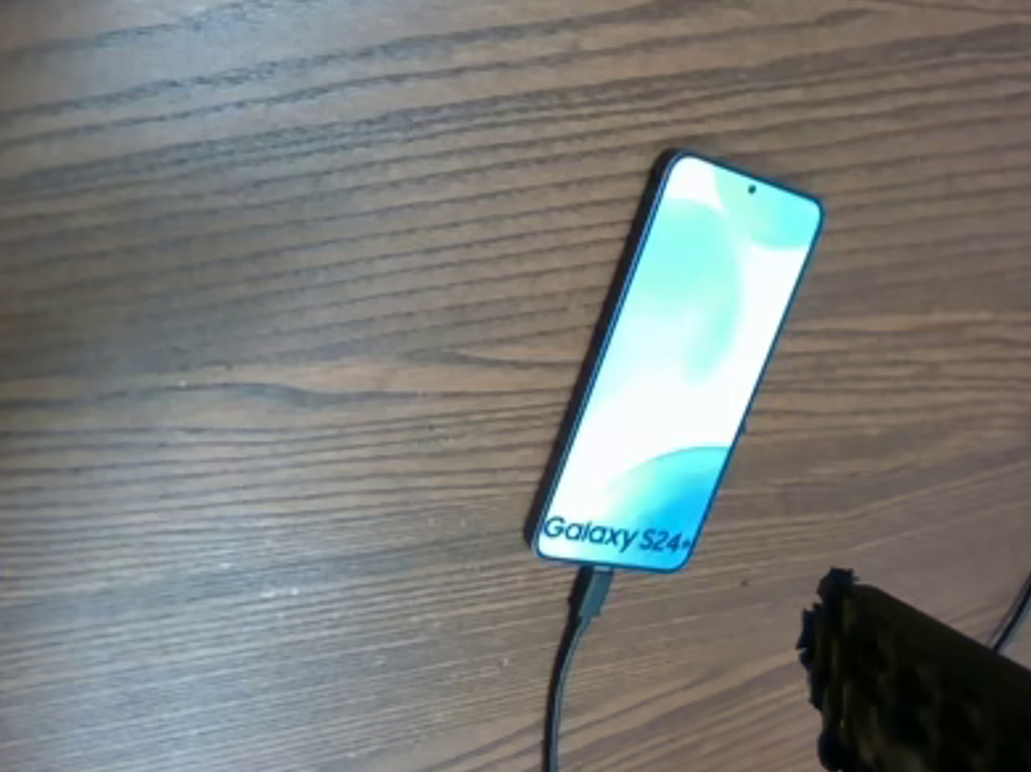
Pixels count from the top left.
The image puts the phone at a depth of 308 mm.
The longest measurement of the phone is around 155 mm.
